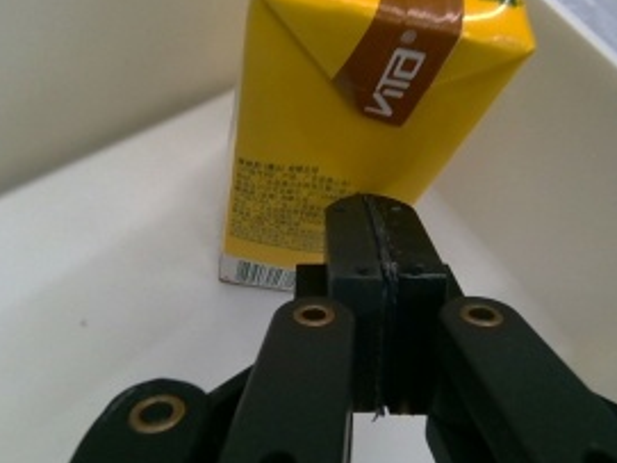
The real-world distance between the yellow drink carton located at [369, 94] and the white tray located at [5, 334] is approximately 12.9 centimetres.
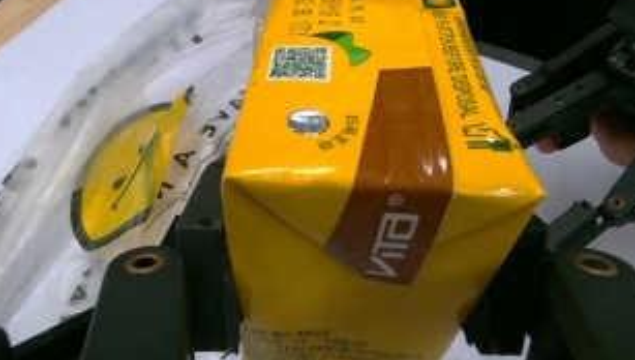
The real-world distance between the spot at [311, 118] and the carton located at [367, 214] is approximately 1.6 centimetres.
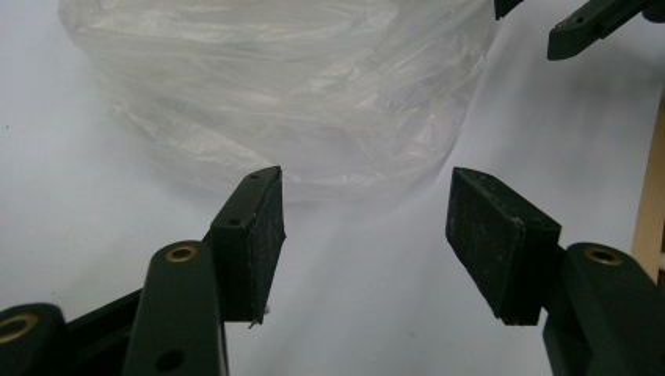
The real-world distance between the spot at [165, 193] and the bag located at [283, 86] is approximately 10.1 centimetres.
